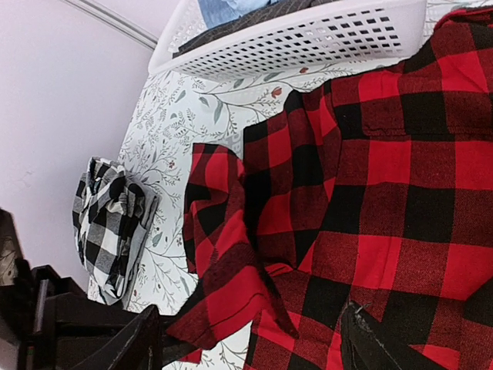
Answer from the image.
(1) Compared with the spot now at the image centre, does the flannel at (353, 212) slip out of the picture later or earlier when the camera turns right?
Solution: later
(2) If someone wants to set a spoon beside the flannel at (353, 212) on the same side as the gripper, which side, right or left, in the camera's view should they use?
Solution: left
